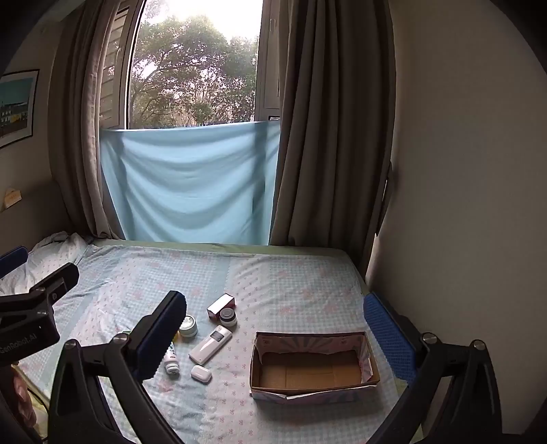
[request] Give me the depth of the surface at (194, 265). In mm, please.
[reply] 889
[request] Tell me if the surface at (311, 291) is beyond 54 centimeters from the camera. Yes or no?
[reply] yes
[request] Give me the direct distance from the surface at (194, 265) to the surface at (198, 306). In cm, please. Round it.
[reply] 24
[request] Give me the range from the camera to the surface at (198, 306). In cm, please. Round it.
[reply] 70
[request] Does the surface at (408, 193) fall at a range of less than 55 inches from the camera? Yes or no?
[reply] yes
